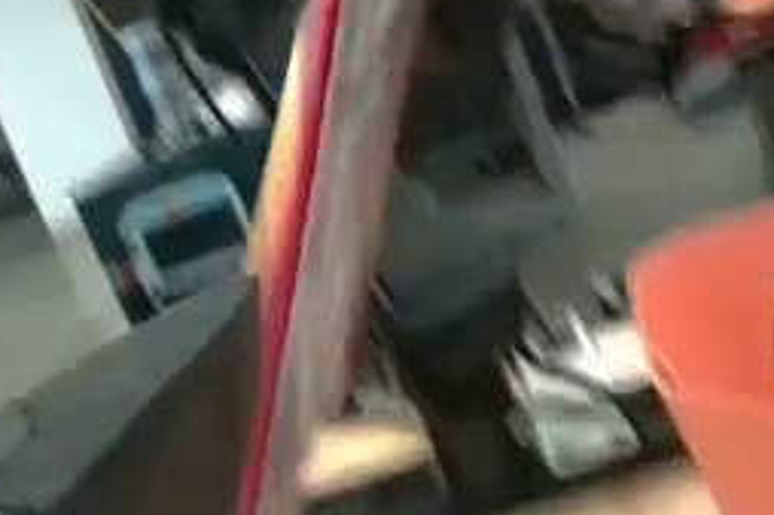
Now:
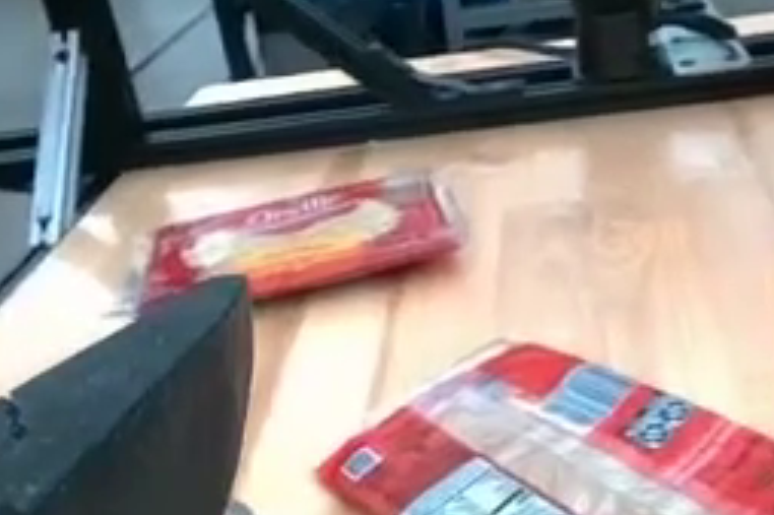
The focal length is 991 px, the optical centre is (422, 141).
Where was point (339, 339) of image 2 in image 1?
out of view
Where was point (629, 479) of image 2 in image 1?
out of view
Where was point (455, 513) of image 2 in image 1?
out of view
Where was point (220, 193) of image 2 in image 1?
out of view
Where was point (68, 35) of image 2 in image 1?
out of view
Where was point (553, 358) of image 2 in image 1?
out of view
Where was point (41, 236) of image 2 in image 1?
out of view
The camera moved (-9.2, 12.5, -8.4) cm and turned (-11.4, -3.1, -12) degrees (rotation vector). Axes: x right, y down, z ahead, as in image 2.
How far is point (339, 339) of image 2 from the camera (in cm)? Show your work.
Match in image 1: out of view, so can't triangulate
Depth ≈ 44.1 cm
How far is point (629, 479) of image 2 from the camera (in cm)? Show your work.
Match in image 1: out of view, so can't triangulate
Depth ≈ 30.6 cm
